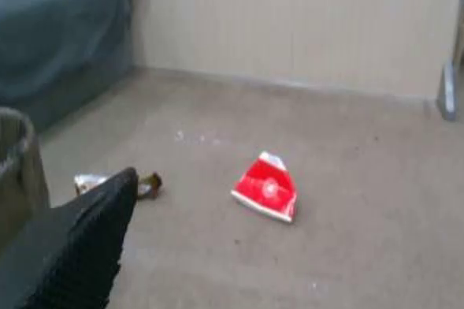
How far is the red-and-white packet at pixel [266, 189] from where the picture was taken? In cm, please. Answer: 89.2 centimeters
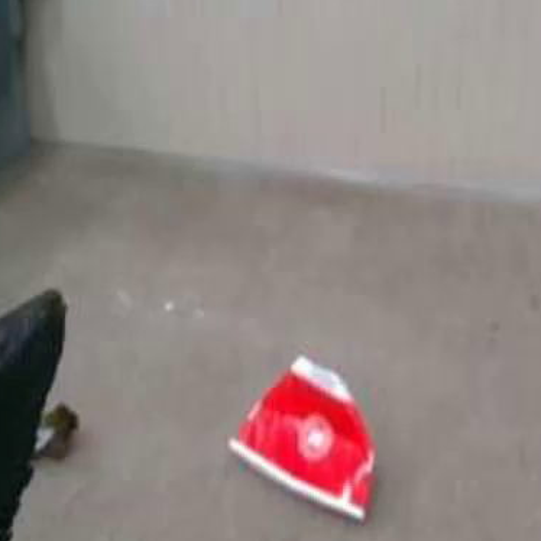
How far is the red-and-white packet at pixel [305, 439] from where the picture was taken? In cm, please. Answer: 75.1 centimeters
